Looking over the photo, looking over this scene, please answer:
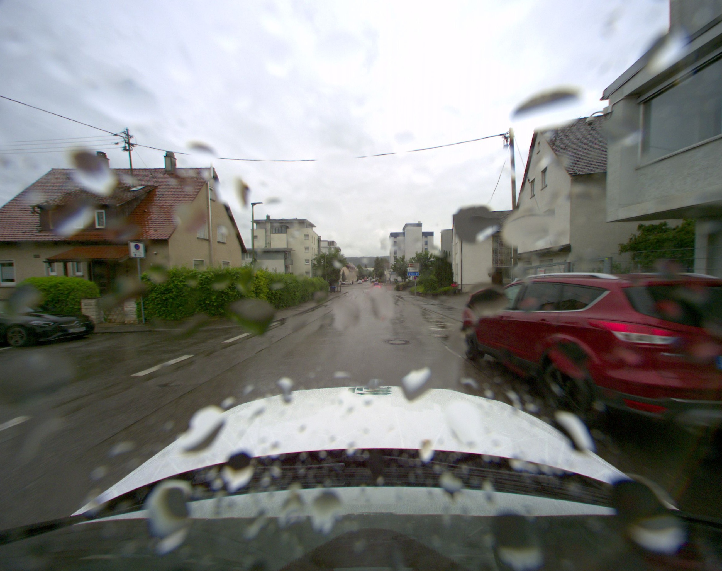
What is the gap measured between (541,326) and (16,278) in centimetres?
2326

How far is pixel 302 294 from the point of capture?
79.4ft

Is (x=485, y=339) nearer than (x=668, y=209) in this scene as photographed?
Yes

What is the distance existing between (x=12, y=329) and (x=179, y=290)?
446 cm

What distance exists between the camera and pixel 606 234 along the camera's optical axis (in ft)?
44.2

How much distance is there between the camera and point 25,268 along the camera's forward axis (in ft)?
46.6

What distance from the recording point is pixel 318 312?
54.2 feet

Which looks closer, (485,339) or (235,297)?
(485,339)

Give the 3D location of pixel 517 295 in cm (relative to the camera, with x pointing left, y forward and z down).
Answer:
(-227, 405, 17)

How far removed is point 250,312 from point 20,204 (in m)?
14.9

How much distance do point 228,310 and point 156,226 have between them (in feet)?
21.2

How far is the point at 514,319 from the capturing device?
4030 millimetres

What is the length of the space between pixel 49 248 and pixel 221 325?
11434 mm

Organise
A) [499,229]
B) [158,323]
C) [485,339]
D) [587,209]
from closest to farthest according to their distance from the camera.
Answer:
1. [485,339]
2. [158,323]
3. [587,209]
4. [499,229]

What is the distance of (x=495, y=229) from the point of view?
29821mm

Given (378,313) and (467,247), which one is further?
(467,247)

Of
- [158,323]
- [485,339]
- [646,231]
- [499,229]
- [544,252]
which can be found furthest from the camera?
[499,229]

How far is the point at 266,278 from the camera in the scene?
16504 millimetres

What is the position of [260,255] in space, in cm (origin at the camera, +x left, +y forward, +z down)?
(2068, 5269, -543)

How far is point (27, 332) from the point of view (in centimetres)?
802

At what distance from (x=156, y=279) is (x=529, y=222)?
23.5 m

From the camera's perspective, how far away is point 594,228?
13.6 m

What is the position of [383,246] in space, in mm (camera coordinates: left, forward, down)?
(-2165, 34419, -4649)
